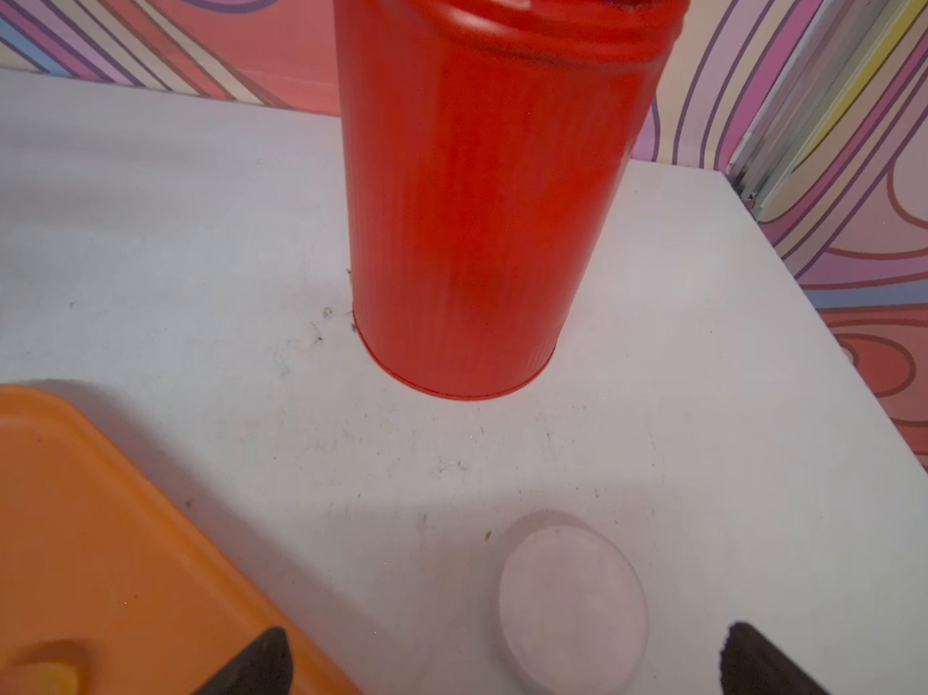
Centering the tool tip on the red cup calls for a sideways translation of 1.0 centimetres to the left.
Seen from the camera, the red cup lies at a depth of 13.3 centimetres.
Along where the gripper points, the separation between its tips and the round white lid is 4.7 centimetres.
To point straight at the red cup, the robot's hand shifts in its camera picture up.
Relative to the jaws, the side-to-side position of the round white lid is 2.0 centimetres to the right.
